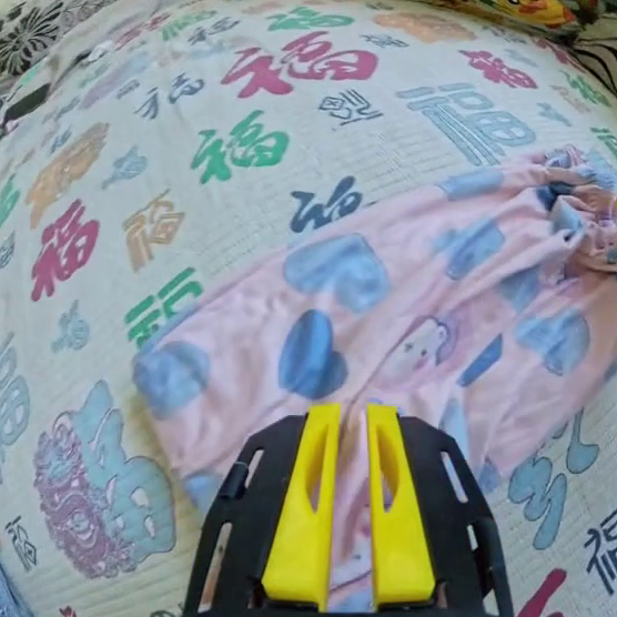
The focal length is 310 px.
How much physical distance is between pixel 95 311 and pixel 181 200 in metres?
0.161

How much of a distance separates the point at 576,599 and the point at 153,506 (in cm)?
47.0

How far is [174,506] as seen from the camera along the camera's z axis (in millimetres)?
238

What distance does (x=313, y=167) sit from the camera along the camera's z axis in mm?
350

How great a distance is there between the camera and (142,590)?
20.9 cm

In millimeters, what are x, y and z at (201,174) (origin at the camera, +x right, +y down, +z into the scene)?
(-132, -169, 370)

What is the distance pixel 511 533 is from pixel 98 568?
445 mm

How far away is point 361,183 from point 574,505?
407mm

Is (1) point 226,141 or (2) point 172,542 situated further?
(1) point 226,141

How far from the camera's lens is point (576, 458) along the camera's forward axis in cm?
20.7

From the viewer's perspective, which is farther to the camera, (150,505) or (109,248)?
(109,248)

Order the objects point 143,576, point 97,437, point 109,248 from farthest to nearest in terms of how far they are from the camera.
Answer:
point 109,248, point 97,437, point 143,576

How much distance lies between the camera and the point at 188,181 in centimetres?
37.0

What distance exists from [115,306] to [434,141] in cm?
41.9

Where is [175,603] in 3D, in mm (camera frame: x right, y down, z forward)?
(-149, 273, 201)

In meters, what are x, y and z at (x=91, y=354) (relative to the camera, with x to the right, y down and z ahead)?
(-0.249, 0.036, 0.312)

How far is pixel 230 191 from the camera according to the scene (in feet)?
1.151

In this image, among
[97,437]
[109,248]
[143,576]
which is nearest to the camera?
[143,576]

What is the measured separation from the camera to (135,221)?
14.36 inches

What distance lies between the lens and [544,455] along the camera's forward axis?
21.3 cm

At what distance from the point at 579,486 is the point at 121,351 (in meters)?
0.502

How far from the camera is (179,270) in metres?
0.325

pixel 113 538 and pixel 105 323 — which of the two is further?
pixel 105 323
